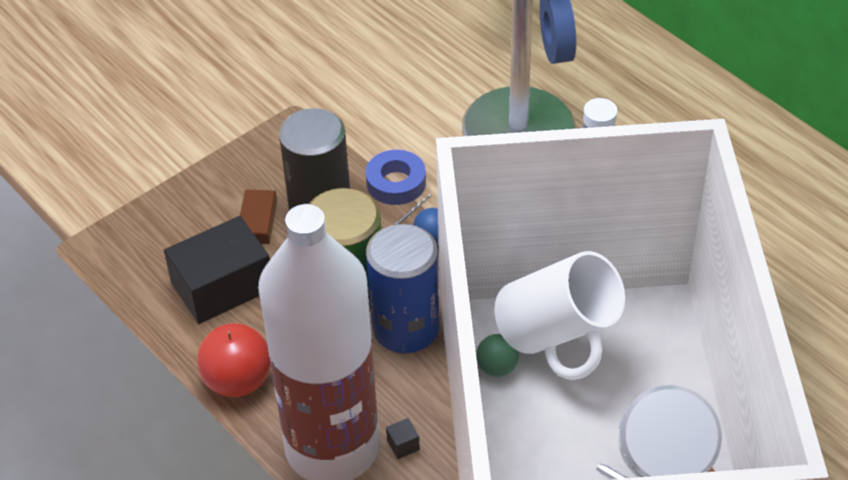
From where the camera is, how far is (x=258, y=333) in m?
1.452

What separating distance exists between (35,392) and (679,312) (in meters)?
1.392

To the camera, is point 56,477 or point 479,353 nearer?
point 479,353

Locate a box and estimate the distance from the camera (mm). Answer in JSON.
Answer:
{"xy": [217, 268], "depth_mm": 1502}

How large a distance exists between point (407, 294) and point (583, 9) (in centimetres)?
55.8

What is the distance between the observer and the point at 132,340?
8.636ft

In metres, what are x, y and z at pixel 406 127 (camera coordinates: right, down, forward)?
(-0.019, -0.124, 1.703)

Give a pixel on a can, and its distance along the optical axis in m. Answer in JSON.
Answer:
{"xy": [403, 288], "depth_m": 1.416}

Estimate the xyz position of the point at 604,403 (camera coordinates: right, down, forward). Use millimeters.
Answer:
(170, 154, 1447)

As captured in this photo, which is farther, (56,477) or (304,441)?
(56,477)

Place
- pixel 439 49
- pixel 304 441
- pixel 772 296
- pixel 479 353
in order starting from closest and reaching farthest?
pixel 772 296, pixel 304 441, pixel 479 353, pixel 439 49

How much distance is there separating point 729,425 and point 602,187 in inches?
9.68

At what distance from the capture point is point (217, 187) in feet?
5.407

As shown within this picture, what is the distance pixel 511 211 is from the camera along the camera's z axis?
1440 millimetres

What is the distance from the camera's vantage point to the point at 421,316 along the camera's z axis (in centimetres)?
145.4

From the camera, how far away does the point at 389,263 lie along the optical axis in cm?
141.1

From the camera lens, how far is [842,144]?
166.4 centimetres

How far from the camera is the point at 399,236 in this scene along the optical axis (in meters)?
1.433

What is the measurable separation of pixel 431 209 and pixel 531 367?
0.663 feet
